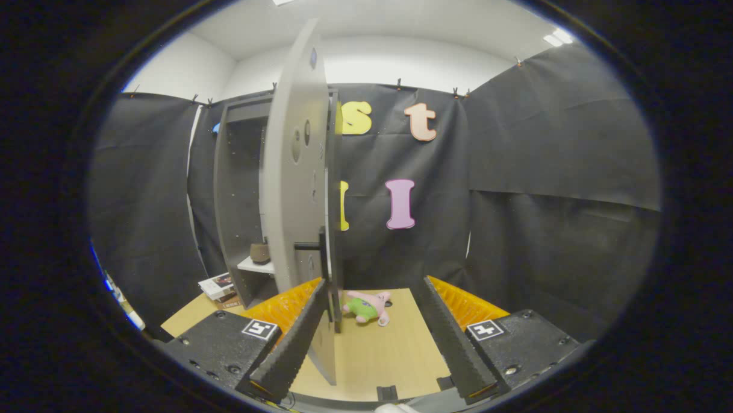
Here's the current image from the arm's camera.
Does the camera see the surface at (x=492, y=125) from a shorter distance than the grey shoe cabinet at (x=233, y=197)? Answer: No.
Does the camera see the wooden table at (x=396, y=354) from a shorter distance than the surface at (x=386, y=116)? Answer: Yes.
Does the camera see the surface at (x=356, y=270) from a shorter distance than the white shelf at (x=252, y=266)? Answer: No.
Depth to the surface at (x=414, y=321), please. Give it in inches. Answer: The surface at (x=414, y=321) sits about 26.9 inches away.
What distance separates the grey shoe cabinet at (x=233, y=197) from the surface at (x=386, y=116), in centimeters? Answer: It comes to 94.6 centimeters.
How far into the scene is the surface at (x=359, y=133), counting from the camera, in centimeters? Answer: Close to 106.3 centimeters.
